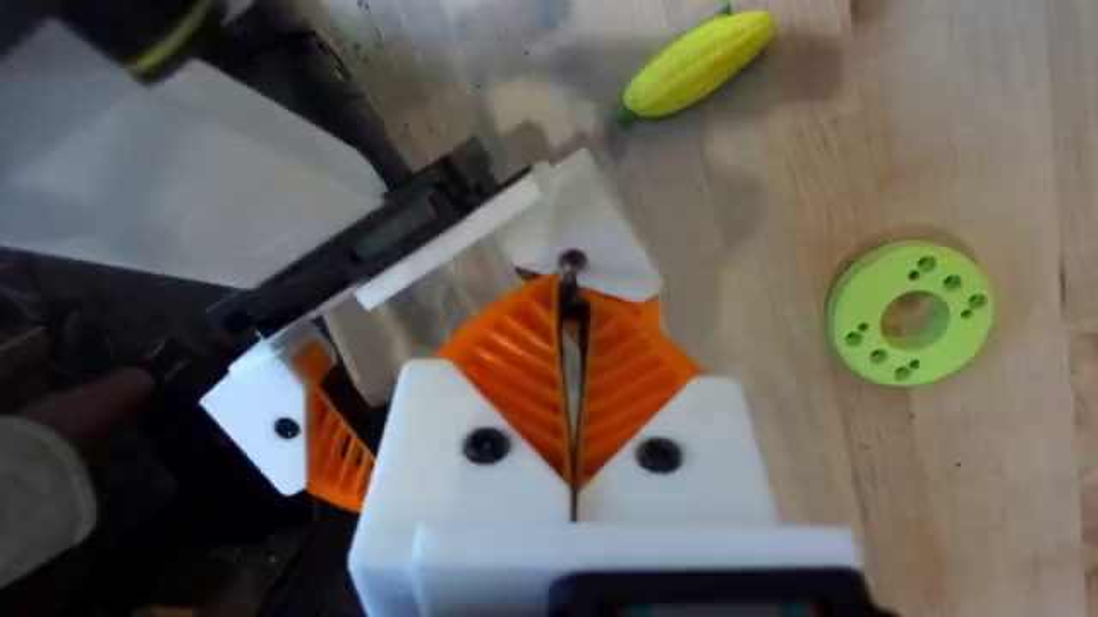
Question: the yellow vegetable or the plain white holder nearer to camera
Answer: That would be the plain white holder.

Question: How broad is the flat green disc (centimetres)?
Answer: 9.0 cm or so.

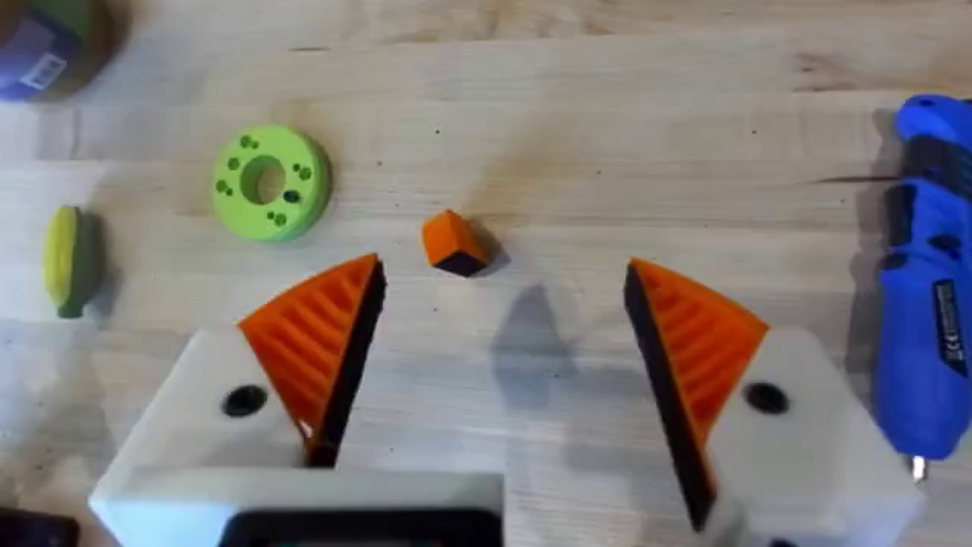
Question: the blue screwdriver or the yellow vegetable nearer to camera
Answer: That would be the blue screwdriver.

